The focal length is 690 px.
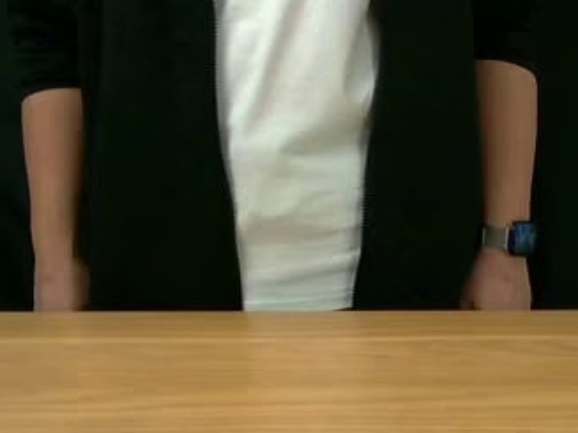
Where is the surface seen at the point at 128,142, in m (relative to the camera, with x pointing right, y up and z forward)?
(-0.149, 0.069, 0.677)

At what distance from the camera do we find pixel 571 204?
2.701 ft

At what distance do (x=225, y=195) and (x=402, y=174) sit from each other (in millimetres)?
169

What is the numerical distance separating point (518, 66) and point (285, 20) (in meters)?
0.249

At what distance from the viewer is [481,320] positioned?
1.971 feet

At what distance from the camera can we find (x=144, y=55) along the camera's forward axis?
0.650 m

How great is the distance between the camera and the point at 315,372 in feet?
1.758

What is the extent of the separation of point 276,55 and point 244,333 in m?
0.249

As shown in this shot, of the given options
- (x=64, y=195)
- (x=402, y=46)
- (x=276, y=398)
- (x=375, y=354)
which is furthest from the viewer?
(x=64, y=195)

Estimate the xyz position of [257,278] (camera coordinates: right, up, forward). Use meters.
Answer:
(-0.030, -0.062, 0.694)

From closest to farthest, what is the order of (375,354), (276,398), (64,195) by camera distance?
(276,398) < (375,354) < (64,195)

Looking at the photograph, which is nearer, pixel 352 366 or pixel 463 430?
pixel 463 430

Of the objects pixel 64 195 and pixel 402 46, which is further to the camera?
pixel 64 195

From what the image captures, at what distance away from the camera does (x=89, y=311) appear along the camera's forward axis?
0.764 metres

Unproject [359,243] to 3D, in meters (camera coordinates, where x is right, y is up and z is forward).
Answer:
(0.070, -0.026, 0.674)

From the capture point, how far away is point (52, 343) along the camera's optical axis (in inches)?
24.78

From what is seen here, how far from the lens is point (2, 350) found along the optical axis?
2.053 ft

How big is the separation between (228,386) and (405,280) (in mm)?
232

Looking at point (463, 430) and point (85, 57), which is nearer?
point (463, 430)

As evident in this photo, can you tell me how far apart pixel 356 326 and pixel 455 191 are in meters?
0.168

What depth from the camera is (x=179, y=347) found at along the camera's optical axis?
60.2 centimetres

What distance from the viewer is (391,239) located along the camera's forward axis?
66.7 centimetres

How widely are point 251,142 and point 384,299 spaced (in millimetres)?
202
